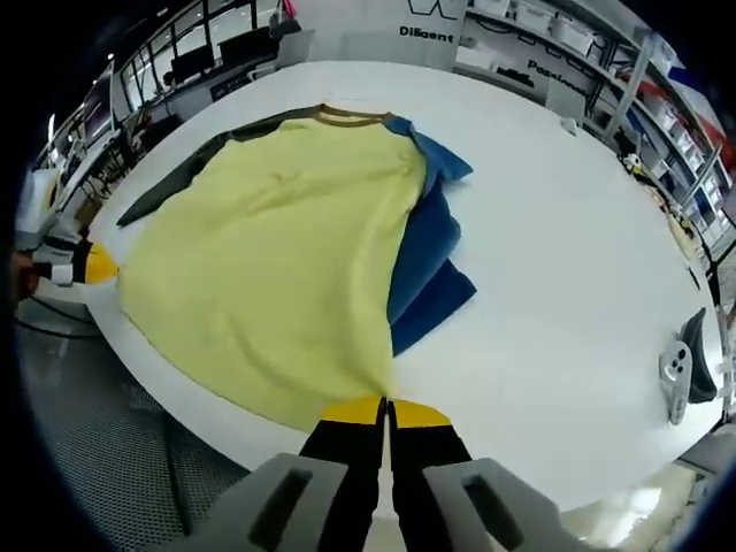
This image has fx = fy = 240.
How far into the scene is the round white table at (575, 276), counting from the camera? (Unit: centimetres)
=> 20.2 centimetres
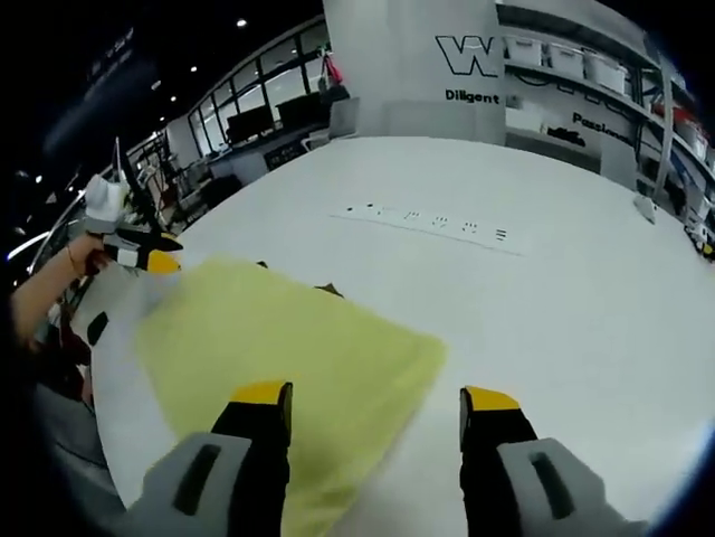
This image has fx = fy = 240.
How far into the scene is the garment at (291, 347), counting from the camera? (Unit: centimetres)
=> 19.1 centimetres
